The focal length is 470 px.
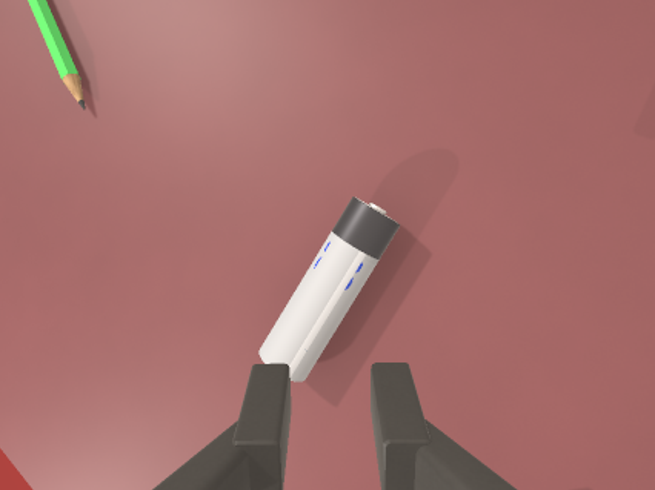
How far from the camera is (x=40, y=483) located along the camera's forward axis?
0.227 metres

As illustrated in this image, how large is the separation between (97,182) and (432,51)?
167 mm

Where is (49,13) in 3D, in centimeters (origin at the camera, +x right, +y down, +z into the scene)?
(-14.3, -12.0, 23.1)

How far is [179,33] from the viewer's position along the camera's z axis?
21.5 centimetres

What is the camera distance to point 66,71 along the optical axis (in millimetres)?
222

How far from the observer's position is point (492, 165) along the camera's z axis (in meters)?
0.176

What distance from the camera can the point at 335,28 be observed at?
0.636 ft

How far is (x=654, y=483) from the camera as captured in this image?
0.160m

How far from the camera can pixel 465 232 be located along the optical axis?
0.178 meters

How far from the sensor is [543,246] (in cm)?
17.0

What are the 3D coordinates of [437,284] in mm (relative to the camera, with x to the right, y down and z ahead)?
(42, 15, 180)
